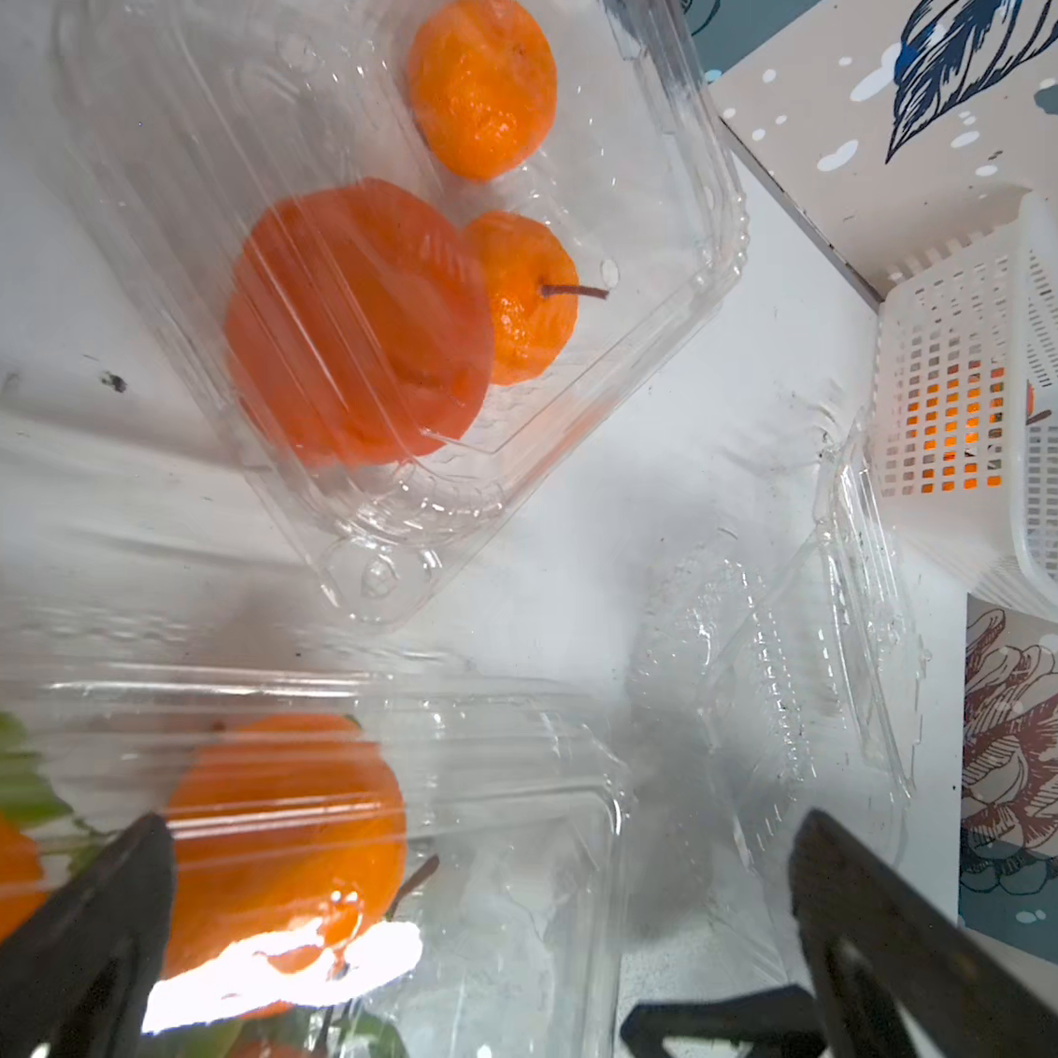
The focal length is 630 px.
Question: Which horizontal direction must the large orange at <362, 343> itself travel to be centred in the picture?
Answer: Right.

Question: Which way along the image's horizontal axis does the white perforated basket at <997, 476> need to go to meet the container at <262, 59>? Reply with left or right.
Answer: Left.

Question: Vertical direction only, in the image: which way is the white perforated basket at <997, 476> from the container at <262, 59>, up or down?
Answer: Down.

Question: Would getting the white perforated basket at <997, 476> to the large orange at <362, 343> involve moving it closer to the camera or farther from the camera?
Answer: Closer.

